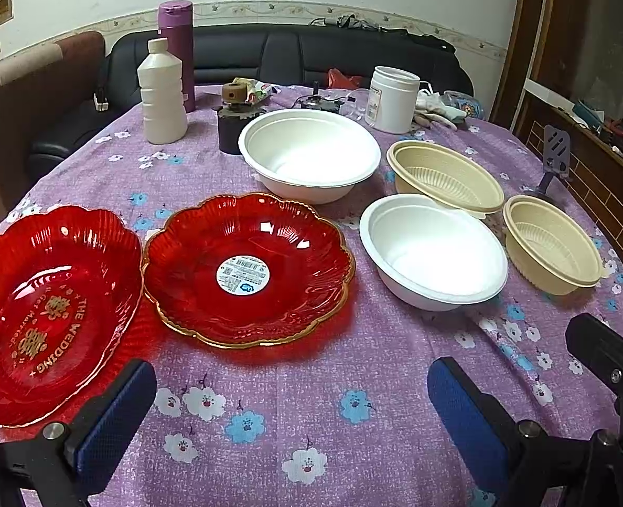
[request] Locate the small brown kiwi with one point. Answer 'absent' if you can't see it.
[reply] absent
